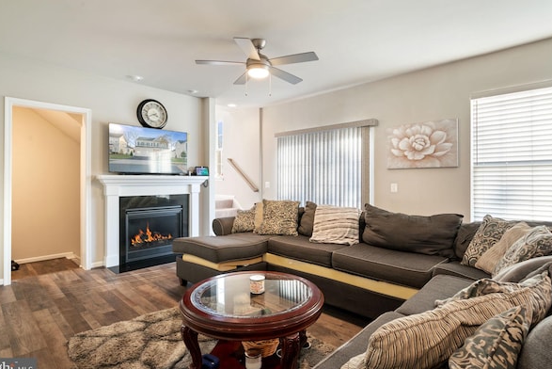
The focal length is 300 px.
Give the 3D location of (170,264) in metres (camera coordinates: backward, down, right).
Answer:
(-4.28, 1.14, -1.50)

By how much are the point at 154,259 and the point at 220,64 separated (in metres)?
3.08

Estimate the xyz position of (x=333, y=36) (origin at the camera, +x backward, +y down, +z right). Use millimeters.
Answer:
(-2978, -1481, 571)

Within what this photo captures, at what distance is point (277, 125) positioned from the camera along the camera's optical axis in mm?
5810

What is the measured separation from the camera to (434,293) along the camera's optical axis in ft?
6.07

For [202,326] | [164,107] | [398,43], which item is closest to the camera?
[202,326]

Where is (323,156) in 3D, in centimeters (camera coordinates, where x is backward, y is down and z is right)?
(-506, -47, 80)

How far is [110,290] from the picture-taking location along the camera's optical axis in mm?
3237

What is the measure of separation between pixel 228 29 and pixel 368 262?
2462 millimetres

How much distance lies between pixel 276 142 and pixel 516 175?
3704 millimetres

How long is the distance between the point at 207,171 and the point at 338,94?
2565mm

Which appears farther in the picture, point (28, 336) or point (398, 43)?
point (398, 43)

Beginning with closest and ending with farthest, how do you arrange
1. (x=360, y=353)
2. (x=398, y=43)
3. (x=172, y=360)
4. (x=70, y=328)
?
(x=360, y=353), (x=172, y=360), (x=70, y=328), (x=398, y=43)

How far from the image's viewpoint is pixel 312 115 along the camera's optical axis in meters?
5.22

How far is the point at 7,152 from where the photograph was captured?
338cm

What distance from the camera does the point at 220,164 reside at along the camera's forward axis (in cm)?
764

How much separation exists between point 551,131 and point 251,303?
3480mm

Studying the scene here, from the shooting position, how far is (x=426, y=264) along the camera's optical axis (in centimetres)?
239

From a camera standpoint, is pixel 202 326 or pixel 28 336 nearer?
pixel 202 326

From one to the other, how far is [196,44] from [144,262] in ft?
10.1

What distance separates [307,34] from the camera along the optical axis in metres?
2.94

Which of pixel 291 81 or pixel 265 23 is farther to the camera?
pixel 291 81

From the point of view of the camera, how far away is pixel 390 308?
2347 millimetres
